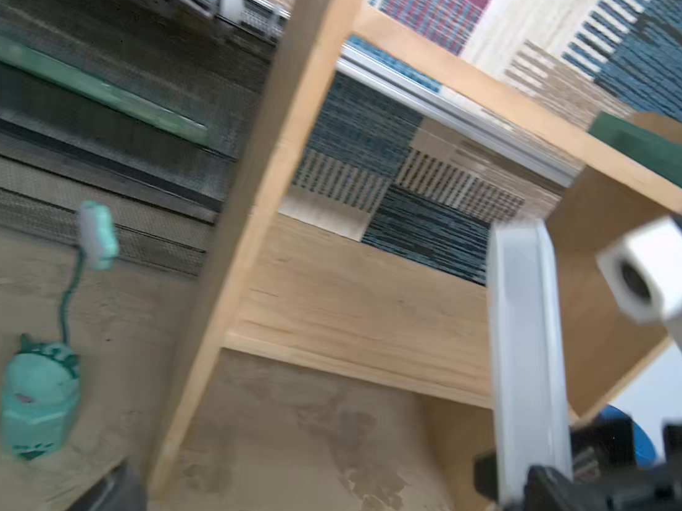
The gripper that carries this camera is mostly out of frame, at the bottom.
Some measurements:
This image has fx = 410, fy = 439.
Measured along the approach axis, the fingertips are short of the teal animal-shaped lamp by 20 centimeters.
The left-right offset of the teal animal-shaped lamp with respect to the end effector is 24 centimeters left.
